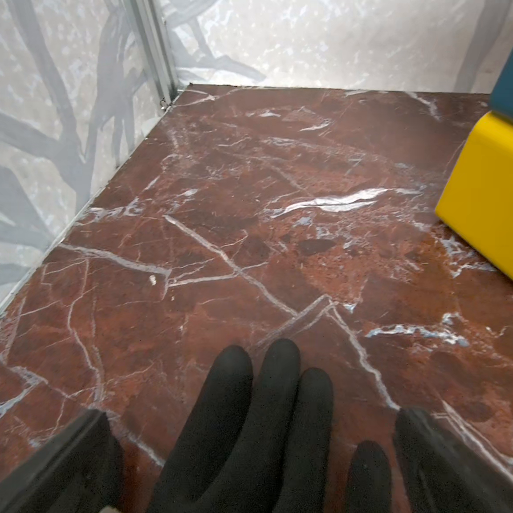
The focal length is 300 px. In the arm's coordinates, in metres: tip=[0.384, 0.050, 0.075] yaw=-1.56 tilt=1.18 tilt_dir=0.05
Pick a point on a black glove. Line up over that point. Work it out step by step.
Black glove: pixel (269, 405)
Spot straight below the gripper: (260, 452)
Offset right in the picture ~ 0.004 m
Offset up in the picture ~ 0.018 m
Picture right, in the arm's axes = (cos(yaw), sin(yaw)) = (cos(-1.56), sin(-1.56)) = (0.011, -1.000)
Picture up, in the arm's axes = (-sin(yaw), cos(yaw)) = (1.000, 0.011)
Move = offset right * picture right + offset up * picture up = 0.004 * (0.011, -1.000) + 0.018 * (1.000, 0.011) = (0.018, -0.004) m
Goal = tip + move = (0.384, 0.050) + (0.018, -0.004) = (0.402, 0.046) m
Distance to move = sqrt(0.018**2 + (-0.004)**2) = 0.018 m
Already lined up (within 0.02 m)? 0.018 < 0.02, so yes
